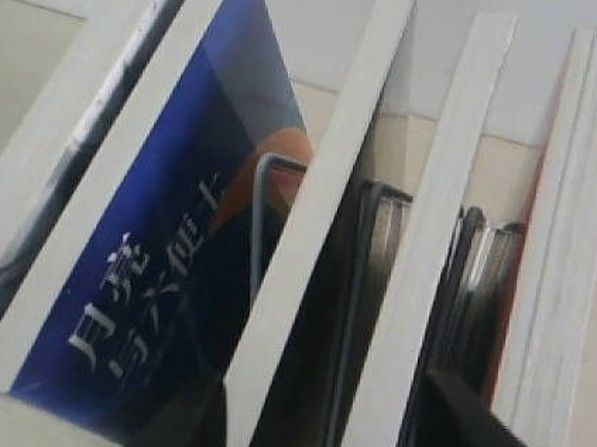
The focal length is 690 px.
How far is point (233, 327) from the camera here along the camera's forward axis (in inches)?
10.75

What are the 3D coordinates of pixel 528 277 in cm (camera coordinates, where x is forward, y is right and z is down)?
(15.4, 5.1, 1.2)

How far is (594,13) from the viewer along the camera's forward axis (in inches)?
12.22

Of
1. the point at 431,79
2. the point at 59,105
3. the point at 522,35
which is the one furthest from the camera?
the point at 431,79

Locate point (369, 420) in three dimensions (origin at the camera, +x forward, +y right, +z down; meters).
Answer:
(0.143, 0.015, 0.041)

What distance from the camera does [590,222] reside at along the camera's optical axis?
0.16 metres

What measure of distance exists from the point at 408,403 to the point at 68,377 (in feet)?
0.28

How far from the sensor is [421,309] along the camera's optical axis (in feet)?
0.49

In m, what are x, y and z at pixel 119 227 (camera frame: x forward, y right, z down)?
(0.184, -0.047, 0.001)

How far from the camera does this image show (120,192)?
0.18 m

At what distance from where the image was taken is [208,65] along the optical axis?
207 millimetres

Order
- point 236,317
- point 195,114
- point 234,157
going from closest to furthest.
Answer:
point 195,114 < point 234,157 < point 236,317

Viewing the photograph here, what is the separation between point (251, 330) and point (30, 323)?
0.05m

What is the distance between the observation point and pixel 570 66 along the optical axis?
17.7 centimetres

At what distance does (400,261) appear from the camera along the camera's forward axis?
0.16m

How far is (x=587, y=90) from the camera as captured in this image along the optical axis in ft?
0.57

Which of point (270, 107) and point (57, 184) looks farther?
point (270, 107)

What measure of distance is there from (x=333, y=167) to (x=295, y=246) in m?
0.02

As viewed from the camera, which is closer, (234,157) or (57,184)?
(57,184)

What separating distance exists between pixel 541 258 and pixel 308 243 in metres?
0.05

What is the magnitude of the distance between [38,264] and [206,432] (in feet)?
0.29

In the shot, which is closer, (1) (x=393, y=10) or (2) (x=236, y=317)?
(1) (x=393, y=10)

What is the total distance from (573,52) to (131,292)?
135mm
